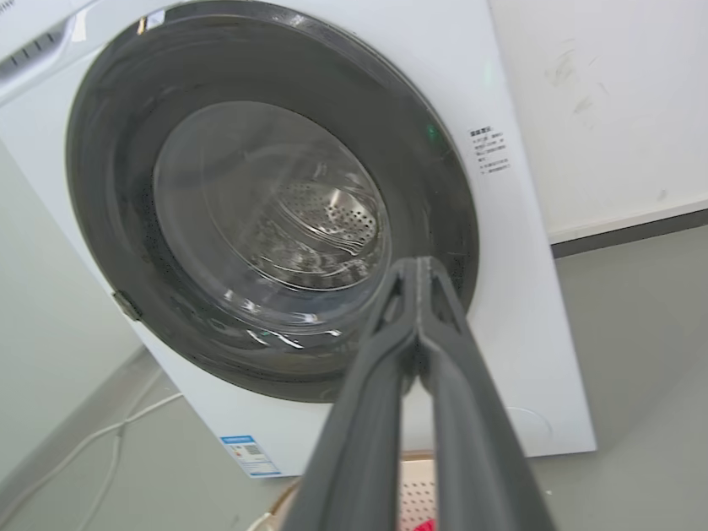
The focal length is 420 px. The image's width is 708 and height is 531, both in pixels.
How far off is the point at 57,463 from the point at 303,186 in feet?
3.854

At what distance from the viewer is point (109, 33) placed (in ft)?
1.458

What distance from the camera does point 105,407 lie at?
4.436 feet

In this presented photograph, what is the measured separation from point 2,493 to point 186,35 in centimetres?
126.7

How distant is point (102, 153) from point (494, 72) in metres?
0.431

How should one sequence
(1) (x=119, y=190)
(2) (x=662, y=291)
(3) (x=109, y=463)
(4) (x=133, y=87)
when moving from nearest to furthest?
(4) (x=133, y=87)
(1) (x=119, y=190)
(2) (x=662, y=291)
(3) (x=109, y=463)

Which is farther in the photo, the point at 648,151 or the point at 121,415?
the point at 121,415

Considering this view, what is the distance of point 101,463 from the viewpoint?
1143 mm

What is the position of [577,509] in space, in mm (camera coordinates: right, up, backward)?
(305, -337, -544)

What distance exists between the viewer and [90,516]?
38.91 inches

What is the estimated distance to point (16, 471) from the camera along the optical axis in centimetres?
114.0

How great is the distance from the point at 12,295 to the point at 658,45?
1670mm

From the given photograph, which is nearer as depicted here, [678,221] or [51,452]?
[678,221]

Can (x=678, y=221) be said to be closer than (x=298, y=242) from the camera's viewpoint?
No

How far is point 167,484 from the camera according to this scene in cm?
96.7

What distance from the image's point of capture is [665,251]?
0.884 meters

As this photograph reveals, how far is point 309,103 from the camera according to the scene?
15.79 inches

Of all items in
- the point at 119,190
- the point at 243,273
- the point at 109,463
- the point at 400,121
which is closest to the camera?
the point at 400,121

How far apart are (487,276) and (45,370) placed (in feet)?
4.201

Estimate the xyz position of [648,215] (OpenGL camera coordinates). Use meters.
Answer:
(0.710, 0.120, -0.917)

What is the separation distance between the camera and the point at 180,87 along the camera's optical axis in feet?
1.423

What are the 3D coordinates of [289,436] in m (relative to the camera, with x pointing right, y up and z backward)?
(-0.104, -0.280, -0.717)

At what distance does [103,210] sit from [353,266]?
30.9 centimetres
